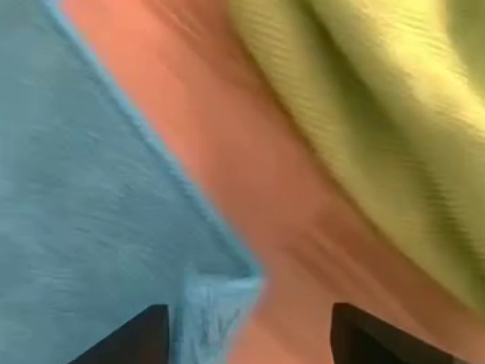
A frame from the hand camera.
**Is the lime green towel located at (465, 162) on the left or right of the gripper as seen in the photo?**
The answer is right.

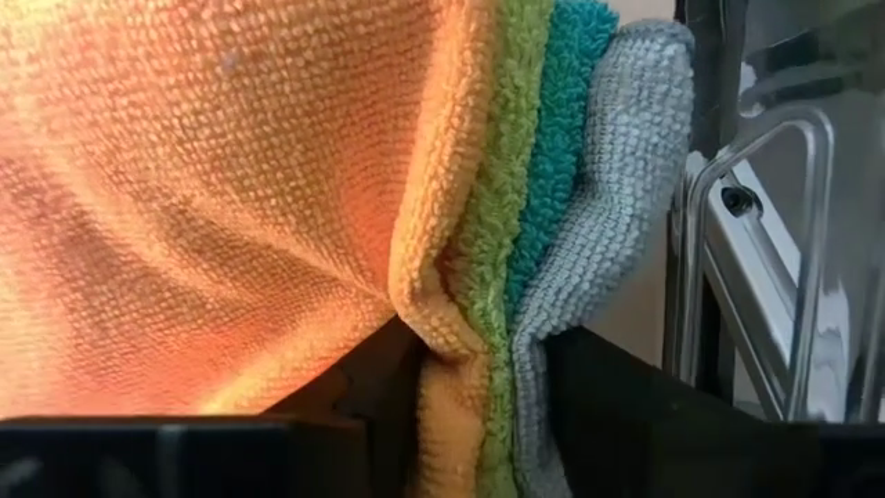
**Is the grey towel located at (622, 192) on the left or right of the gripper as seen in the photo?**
The answer is right.

